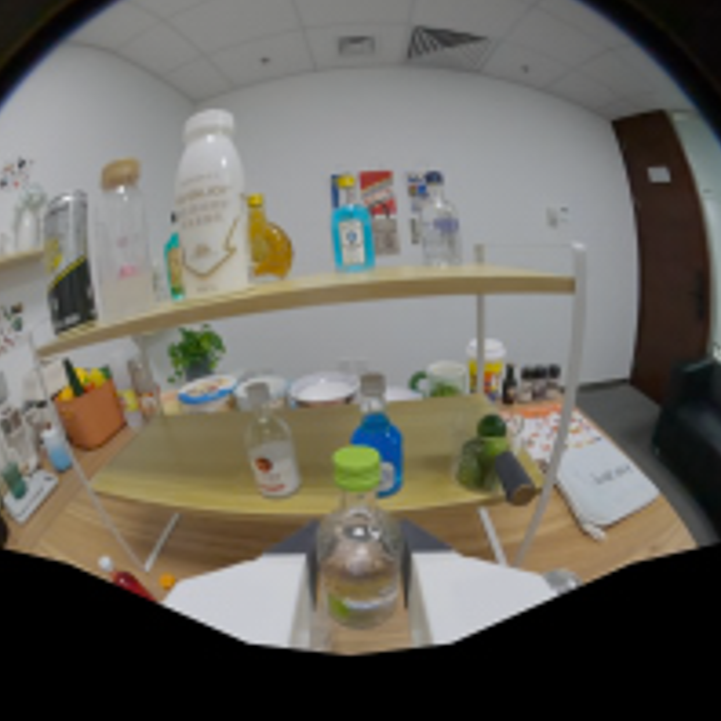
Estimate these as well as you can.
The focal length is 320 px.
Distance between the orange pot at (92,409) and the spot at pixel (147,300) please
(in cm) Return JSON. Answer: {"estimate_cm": 63.8}
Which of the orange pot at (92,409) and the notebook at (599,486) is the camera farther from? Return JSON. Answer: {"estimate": "orange pot"}
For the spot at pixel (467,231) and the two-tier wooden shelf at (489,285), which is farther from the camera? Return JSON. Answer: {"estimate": "spot at pixel (467,231)"}
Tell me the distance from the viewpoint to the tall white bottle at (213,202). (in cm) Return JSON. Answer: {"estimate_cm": 17.1}
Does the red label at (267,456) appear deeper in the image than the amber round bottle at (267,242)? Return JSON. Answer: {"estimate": false}
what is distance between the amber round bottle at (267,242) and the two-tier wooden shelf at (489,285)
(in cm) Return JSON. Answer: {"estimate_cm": 21.3}
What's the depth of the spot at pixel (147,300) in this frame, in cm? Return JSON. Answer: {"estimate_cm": 21.3}
